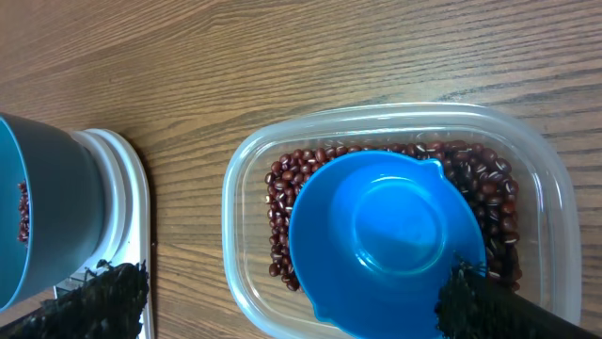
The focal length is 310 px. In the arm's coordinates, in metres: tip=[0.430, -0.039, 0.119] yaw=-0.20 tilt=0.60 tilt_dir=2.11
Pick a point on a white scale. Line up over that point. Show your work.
White scale: at (124, 243)
Going straight down, the gripper lands at: (364, 229)
Gap right in the image ≈ -0.233 m
Gap up in the image ≈ -0.038 m
Image right, in the arm's axes = (cos(yaw), sin(yaw)) = (cos(-0.20), sin(-0.20)) = (0.980, -0.199)
Image up, in the arm's axes = (-sin(yaw), cos(yaw)) = (0.199, 0.980)
Move = gap right * image right + gap up * image up = -0.233 * (0.980, -0.199) + (-0.038) * (0.199, 0.980) = (-0.236, 0.009) m
New position = tip + move = (0.430, -0.039) + (-0.236, 0.009) = (0.194, -0.030) m
Distance to move = sqrt((-0.236)^2 + 0.009^2) = 0.236 m
Already lined up (within 0.02 m)? 0.236 >= 0.02, so no
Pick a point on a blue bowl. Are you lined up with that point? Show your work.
Blue bowl: at (383, 221)
Going straight down, the gripper lands at: (364, 229)
Gap right in the image ≈ 0.010 m
Gap up in the image ≈ 0.005 m
Image right, in the arm's axes = (cos(yaw), sin(yaw)) = (cos(-0.20), sin(-0.20)) = (0.980, -0.199)
Image up, in the arm's axes = (-sin(yaw), cos(yaw)) = (0.199, 0.980)
Move = gap right * image right + gap up * image up = 0.010 * (0.980, -0.199) + 0.005 * (0.199, 0.980) = (0.011, 0.003) m
New position = tip + move = (0.430, -0.039) + (0.011, 0.003) = (0.441, -0.036) m
Distance to move = sqrt(0.011^2 + 0.003^2) = 0.011 m
Lined up (within 0.02 m)? 0.011 < 0.02, so yes
